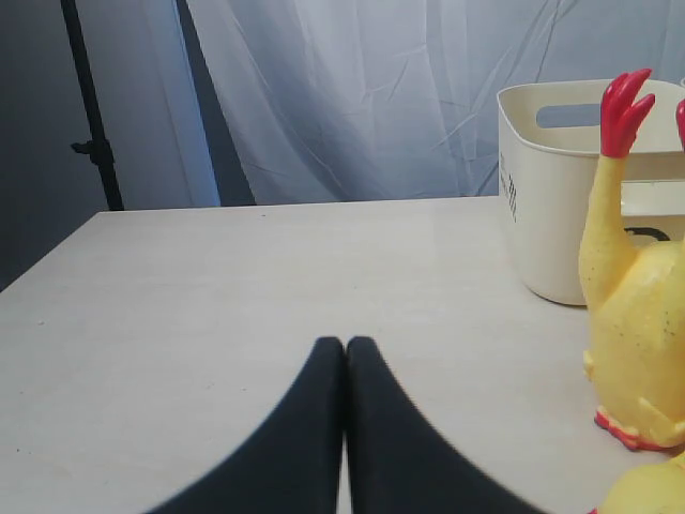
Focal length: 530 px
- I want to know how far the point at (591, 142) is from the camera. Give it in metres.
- 0.601 m
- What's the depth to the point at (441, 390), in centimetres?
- 38.5 cm
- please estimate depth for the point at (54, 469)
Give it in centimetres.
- 35.2 cm
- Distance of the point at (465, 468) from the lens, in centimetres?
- 7.0 cm
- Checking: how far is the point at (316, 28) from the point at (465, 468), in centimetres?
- 78.8 cm
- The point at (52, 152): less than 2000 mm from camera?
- yes
